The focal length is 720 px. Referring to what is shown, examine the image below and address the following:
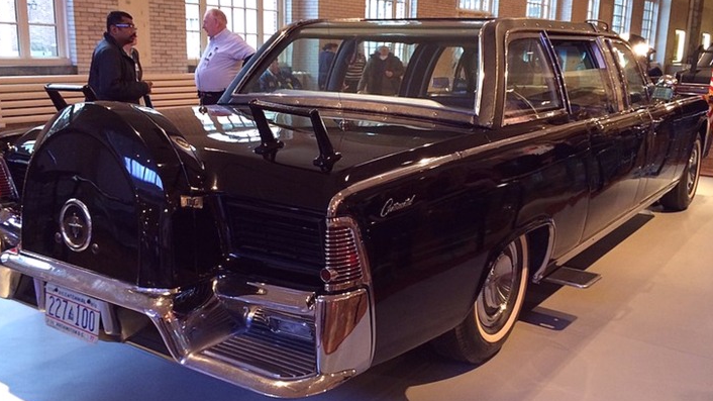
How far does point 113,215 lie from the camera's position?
261cm

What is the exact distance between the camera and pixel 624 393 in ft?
10.5

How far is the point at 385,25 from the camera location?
4.09 meters

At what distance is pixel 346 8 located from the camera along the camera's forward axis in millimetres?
13334

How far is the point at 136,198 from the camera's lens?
2.53m

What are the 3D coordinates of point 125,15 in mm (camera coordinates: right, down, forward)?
(-1745, -1397, 5427)

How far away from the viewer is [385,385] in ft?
10.6

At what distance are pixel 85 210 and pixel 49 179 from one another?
0.76 feet

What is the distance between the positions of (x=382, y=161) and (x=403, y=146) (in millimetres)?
265

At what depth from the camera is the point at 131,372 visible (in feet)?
10.8

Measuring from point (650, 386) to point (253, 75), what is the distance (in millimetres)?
2686

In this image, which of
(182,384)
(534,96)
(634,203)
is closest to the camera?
(182,384)

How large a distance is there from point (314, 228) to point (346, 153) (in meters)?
0.43

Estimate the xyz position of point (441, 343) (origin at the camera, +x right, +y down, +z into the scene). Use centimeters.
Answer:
(39, 65, 325)

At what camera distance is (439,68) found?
3.89 metres

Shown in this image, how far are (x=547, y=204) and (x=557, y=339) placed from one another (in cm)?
78

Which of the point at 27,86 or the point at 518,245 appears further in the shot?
the point at 27,86

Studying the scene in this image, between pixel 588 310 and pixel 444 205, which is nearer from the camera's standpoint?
pixel 444 205

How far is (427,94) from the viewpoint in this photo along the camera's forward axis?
3.77 metres

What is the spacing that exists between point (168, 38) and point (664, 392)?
8.79 m

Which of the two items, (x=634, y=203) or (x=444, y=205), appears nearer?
(x=444, y=205)

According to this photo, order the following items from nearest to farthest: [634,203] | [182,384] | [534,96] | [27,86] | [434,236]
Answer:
[434,236], [182,384], [534,96], [634,203], [27,86]

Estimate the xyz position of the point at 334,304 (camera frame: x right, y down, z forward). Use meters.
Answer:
(-0.07, 0.34, 2.35)
